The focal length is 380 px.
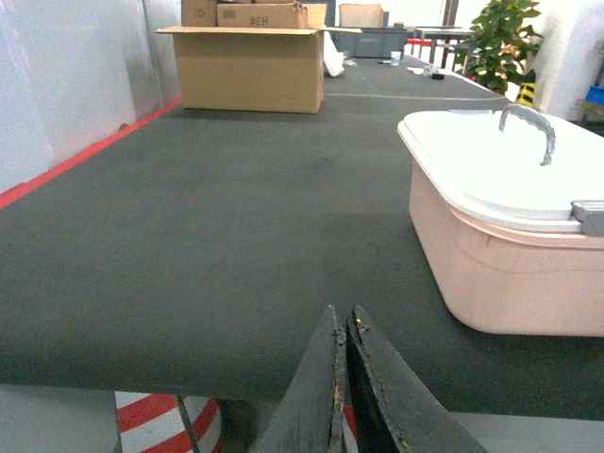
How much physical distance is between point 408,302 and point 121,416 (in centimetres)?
69.6

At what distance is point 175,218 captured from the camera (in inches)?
24.74

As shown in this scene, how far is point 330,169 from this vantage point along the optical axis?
82.4 centimetres

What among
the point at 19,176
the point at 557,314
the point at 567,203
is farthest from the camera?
the point at 19,176

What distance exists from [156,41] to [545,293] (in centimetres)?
140.8

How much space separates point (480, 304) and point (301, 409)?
0.357m

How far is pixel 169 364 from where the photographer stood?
400mm

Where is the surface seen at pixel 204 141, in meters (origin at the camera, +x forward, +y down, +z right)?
(0.993, -0.252, -0.272)

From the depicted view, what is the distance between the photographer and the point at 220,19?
119.0cm

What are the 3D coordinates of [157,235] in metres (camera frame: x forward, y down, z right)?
(0.582, -0.003, -0.231)

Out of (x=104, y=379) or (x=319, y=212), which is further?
(x=319, y=212)

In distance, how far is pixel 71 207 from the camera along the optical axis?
0.665 meters

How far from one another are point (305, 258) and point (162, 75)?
1152 mm

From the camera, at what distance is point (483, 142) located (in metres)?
0.456

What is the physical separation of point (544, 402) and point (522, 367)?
3.7cm

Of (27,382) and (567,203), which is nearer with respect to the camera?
(567,203)

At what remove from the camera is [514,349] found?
397 mm

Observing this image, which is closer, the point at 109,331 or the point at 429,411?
the point at 429,411

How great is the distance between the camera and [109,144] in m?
0.961

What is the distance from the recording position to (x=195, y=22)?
1214mm

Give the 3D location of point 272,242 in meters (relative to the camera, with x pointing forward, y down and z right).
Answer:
(0.568, 0.007, -0.054)

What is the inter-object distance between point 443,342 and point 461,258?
0.321ft

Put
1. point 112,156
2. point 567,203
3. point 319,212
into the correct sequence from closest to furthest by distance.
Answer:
1. point 567,203
2. point 319,212
3. point 112,156
